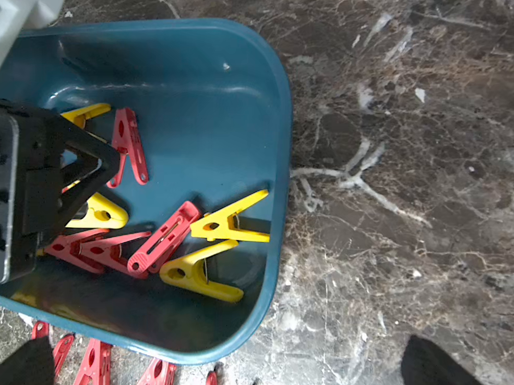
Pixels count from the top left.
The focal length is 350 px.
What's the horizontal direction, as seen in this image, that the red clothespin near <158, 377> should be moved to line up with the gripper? right
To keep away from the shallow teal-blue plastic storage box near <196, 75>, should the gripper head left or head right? right
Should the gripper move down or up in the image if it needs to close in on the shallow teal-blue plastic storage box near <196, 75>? up
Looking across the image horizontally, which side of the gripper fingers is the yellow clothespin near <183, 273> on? left
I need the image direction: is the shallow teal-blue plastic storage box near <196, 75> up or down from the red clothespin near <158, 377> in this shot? up
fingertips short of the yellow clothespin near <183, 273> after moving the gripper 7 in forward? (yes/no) no
